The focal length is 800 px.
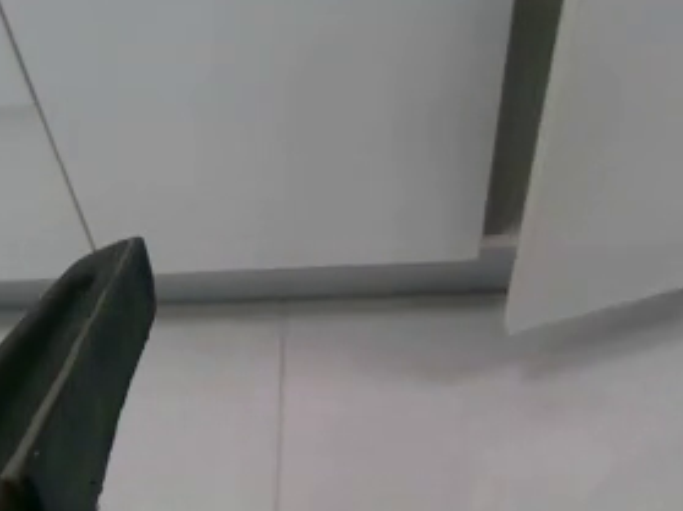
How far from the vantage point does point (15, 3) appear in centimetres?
62.2

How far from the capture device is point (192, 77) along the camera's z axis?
0.678m

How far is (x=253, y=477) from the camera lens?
0.806 metres

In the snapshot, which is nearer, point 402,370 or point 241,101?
point 241,101

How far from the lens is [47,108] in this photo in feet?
2.280

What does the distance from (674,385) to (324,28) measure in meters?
0.550

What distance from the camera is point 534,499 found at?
785mm

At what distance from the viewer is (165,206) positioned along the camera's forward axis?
0.785m

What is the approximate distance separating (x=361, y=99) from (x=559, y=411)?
402 mm

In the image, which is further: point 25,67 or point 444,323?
point 444,323

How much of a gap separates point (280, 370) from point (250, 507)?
0.536 ft

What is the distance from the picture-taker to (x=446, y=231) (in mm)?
831

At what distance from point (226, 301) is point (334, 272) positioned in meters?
0.135

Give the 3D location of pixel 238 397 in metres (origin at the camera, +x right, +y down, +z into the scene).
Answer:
(-0.110, 0.154, 0.873)

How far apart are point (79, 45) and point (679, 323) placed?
2.324 ft

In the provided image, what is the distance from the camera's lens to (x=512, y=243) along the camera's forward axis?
862 mm

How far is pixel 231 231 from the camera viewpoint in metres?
0.813

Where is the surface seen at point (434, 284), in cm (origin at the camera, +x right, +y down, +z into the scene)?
(11.1, 3.6, 96.0)

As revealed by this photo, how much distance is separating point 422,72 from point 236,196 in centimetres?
21.6

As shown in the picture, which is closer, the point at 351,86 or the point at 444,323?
the point at 351,86

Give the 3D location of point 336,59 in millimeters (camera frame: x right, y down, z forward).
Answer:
(-3, -159, 673)
